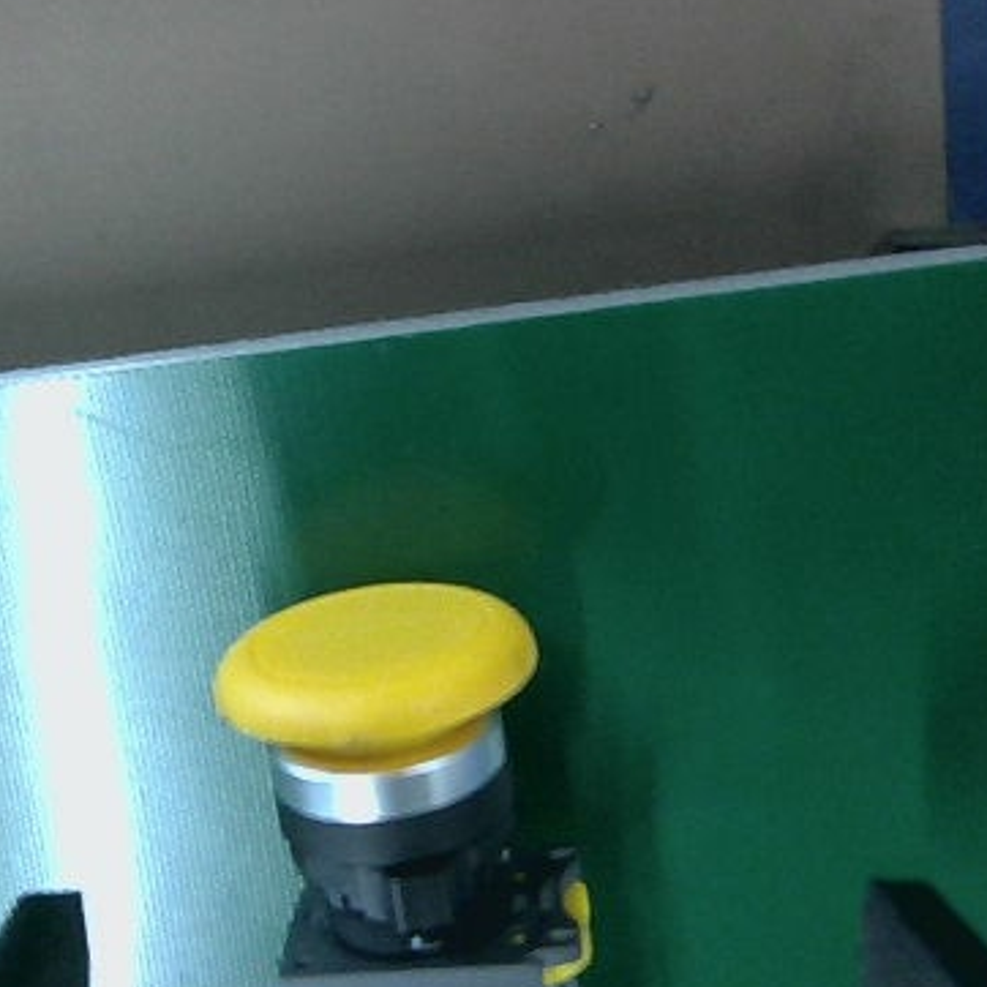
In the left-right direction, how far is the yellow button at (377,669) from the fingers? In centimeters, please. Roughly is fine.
Roughly 1 cm left.
